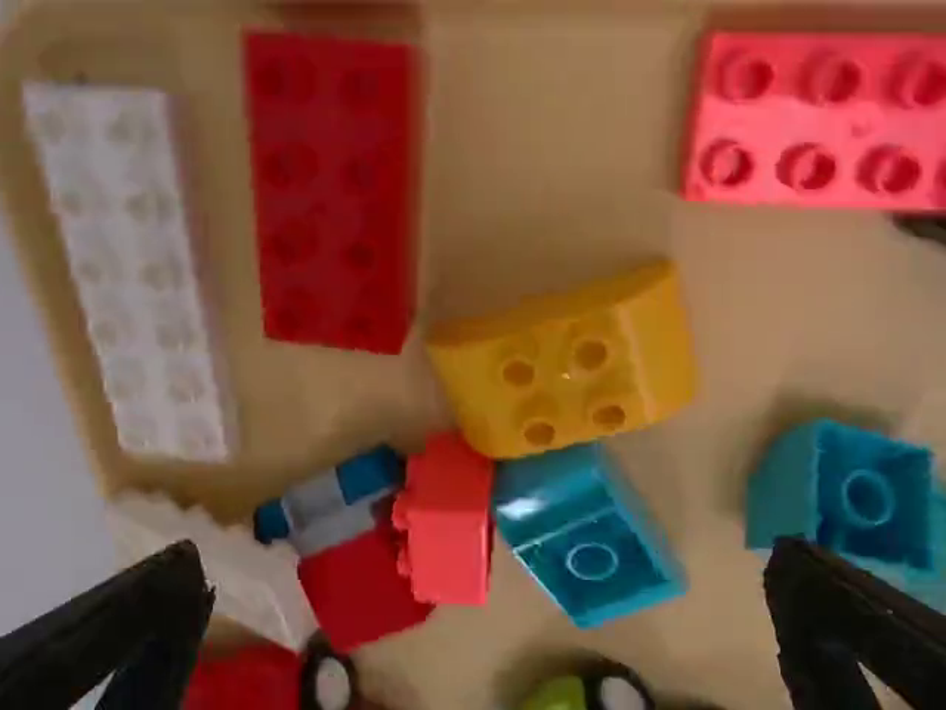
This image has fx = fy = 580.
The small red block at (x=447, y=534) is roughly 2.6cm across.
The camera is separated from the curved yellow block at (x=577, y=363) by 13.3cm.
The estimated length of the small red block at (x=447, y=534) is 4.5cm.
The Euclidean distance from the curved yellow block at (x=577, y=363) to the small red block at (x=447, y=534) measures 5.4cm.
